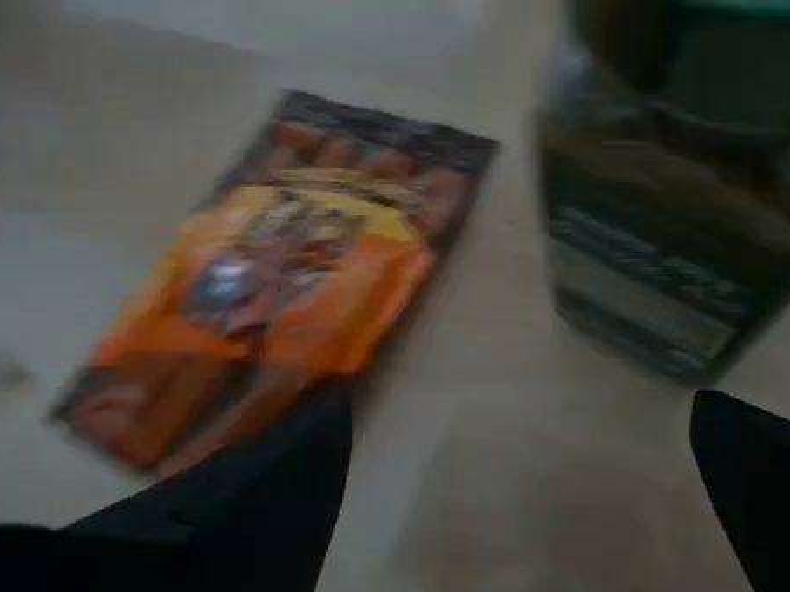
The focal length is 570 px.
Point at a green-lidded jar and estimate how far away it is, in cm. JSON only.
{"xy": [704, 231], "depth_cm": 7.6}
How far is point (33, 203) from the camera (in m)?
0.200
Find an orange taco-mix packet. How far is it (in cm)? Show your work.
Pixel: (292, 271)
Opposite edges: (149, 469), (398, 118)
Span in pixels = sqrt((398 - 149)**2 + (469 - 118)**2) = 430 px
Physical span ~ 12.1 cm
Distance from the camera = focal length * physical span / span in pixels = 570 * 12.1 / 430 = 16.0 cm
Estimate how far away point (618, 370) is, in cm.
14.0
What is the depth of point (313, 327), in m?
0.143
